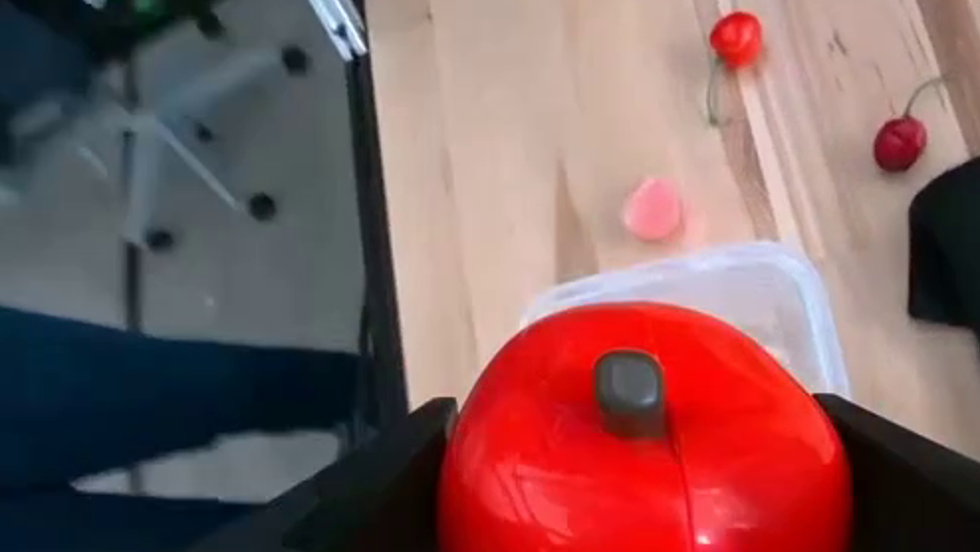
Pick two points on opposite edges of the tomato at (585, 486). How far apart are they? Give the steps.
Actual size ~ 5.4 cm
Edge pixels: (439, 486), (850, 486)
Size in pixels = 850 - 439 = 411 px
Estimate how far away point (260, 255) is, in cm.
157.8
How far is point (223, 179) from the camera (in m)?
1.668
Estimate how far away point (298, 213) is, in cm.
154.7
